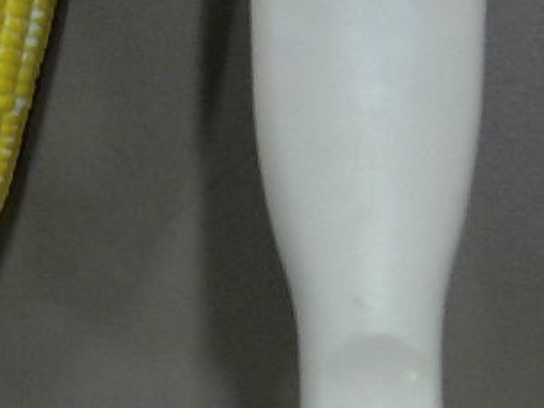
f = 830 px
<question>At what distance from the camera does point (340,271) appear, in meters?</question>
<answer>Around 0.136 meters.</answer>
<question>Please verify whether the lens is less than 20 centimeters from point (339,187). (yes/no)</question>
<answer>yes</answer>
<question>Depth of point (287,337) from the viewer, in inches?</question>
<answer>It's roughly 9.4 inches from the lens.</answer>
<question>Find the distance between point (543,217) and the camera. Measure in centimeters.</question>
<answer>Somewhere near 22.4 centimeters.</answer>
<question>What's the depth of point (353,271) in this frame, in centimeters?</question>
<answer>13.6 centimeters from the camera.</answer>
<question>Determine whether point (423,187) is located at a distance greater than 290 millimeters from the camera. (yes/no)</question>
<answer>no</answer>
